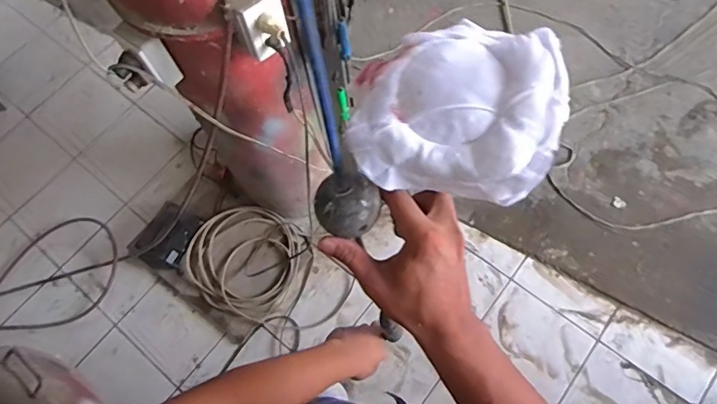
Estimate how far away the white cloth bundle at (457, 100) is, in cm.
36.1
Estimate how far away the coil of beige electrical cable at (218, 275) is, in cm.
163.5
